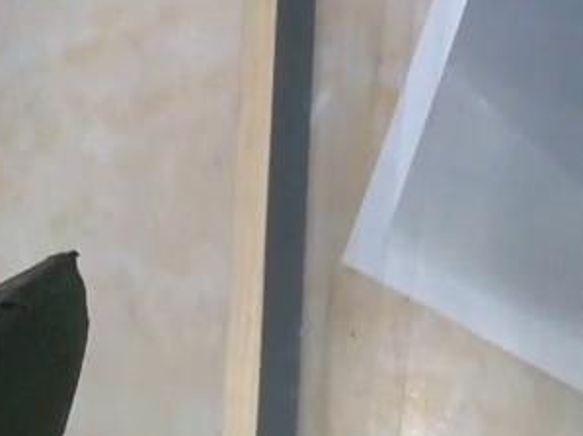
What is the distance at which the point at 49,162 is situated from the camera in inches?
14.95

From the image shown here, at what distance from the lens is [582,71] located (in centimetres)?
22.5

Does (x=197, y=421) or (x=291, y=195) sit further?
(x=197, y=421)

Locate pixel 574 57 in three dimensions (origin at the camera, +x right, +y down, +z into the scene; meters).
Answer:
(0.079, -0.045, 0.227)

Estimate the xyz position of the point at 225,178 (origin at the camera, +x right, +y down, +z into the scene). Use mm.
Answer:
(-24, -15, 312)

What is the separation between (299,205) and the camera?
284mm

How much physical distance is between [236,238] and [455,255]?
73 mm

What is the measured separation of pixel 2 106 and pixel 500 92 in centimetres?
25.5

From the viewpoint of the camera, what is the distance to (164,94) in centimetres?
33.5

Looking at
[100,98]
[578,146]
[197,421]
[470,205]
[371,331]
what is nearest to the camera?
[578,146]

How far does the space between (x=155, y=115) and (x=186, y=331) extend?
0.281 ft

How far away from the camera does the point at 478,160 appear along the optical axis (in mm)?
246

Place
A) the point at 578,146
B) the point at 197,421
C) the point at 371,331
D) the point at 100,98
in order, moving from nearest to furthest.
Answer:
the point at 578,146, the point at 371,331, the point at 197,421, the point at 100,98

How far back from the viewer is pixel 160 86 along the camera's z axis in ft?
1.10

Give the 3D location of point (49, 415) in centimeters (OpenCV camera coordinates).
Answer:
(-3.6, 3.0, 13.4)

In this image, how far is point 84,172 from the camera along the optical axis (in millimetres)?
364

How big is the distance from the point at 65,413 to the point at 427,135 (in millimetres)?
150

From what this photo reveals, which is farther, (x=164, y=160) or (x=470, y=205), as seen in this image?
(x=164, y=160)

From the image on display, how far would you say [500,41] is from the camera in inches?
9.54

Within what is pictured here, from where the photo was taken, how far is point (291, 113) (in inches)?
11.09

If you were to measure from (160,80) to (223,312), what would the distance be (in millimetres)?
96

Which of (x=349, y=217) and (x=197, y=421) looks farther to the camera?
(x=197, y=421)

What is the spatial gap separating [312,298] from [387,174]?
0.05 meters
